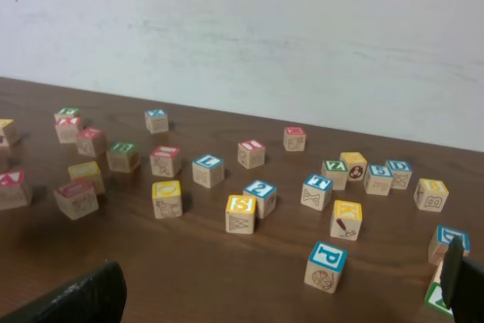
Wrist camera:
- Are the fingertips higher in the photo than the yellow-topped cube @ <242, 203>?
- no
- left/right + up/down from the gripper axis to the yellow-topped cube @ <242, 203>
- 4.5 centimetres to the left, 10.1 centimetres down
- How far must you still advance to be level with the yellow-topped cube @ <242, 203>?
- 23.0 centimetres
